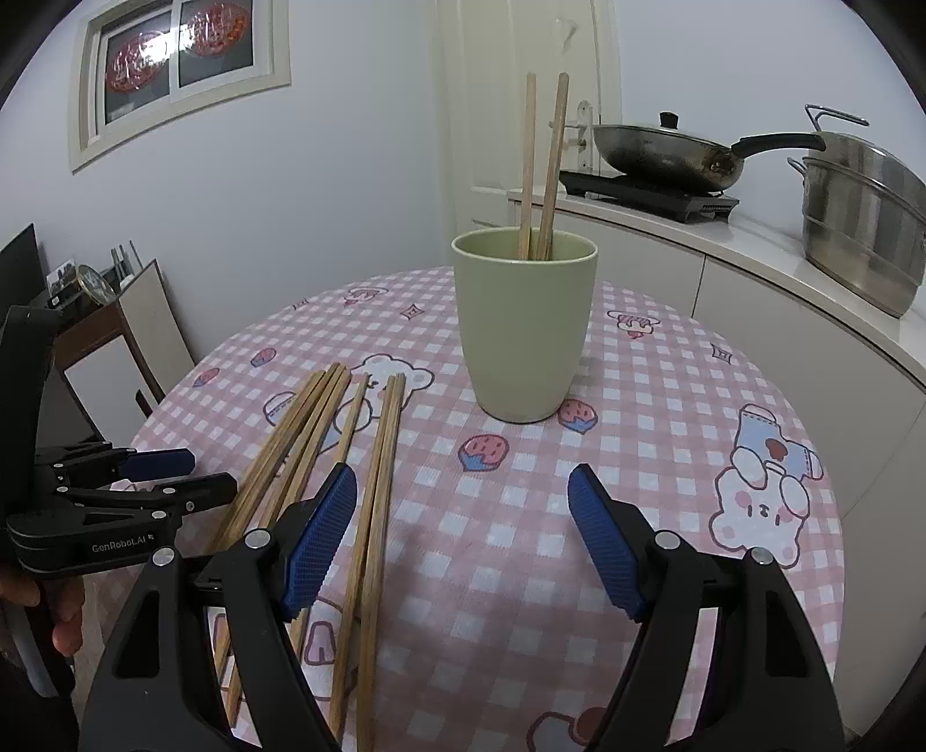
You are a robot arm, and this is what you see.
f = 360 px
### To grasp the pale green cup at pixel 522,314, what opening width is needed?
6.7 centimeters

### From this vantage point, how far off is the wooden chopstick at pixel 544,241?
19.9 centimeters

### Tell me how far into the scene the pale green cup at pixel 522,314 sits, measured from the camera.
16.4 centimeters

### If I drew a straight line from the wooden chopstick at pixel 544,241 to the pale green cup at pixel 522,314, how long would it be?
6.6 centimeters

